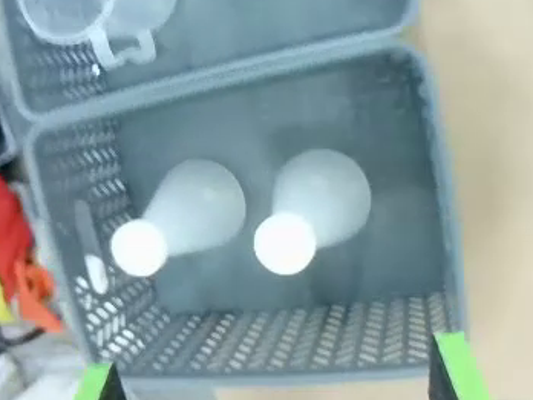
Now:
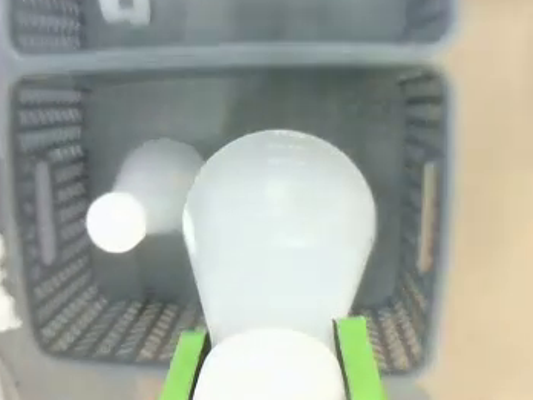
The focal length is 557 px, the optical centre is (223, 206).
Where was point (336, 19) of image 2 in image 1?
[328, 15]
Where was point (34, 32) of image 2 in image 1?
[49, 90]
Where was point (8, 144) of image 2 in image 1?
[43, 193]
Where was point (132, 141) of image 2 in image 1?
[166, 168]
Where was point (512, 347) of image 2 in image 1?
out of view
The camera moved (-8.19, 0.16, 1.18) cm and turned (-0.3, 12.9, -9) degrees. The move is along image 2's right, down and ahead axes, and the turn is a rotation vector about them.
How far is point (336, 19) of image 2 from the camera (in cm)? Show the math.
Same point in image 1: (328, 15)
Lens distortion: too large to triangulate
Depth ≈ 43.6 cm
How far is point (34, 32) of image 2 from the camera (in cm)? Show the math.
Same point in image 1: (49, 90)
Lens distortion: too large to triangulate
Depth ≈ 39.0 cm
